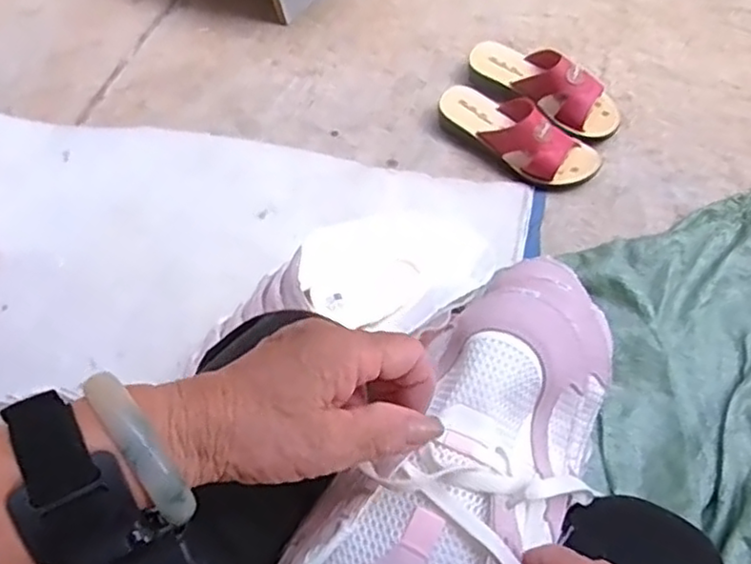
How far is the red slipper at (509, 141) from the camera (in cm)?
89.9
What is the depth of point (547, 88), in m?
0.902
